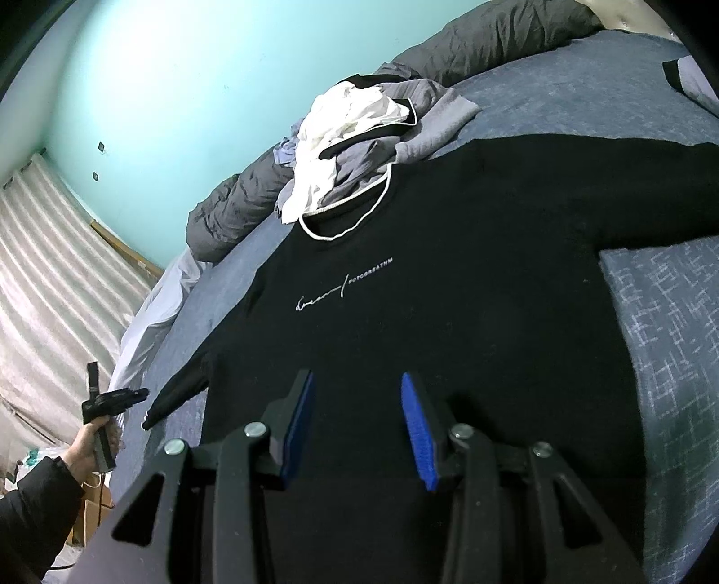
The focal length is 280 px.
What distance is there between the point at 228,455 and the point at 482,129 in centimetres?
43.2

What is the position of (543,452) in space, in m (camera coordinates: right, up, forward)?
(0.057, -0.045, 0.063)

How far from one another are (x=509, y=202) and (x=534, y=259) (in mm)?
65

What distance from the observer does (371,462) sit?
0.465 ft

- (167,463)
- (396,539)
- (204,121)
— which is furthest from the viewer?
(204,121)

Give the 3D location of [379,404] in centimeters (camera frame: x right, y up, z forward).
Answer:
(1.3, -6.0, 16.5)

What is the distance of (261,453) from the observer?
7.1cm

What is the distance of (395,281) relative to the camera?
0.22 meters

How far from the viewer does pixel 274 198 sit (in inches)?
31.03

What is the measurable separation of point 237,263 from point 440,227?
0.66 m

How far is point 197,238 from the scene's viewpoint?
3.040ft

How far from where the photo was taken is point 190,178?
3.647 feet

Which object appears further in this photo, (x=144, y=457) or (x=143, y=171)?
(x=143, y=171)

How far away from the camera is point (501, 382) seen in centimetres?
12.2

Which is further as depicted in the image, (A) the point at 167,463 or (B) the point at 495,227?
(B) the point at 495,227

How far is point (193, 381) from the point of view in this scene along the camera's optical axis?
390 millimetres

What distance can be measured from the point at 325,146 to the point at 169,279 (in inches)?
47.83

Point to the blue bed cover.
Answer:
(674,360)

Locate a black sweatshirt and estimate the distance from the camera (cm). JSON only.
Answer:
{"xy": [427, 315], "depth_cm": 17.9}
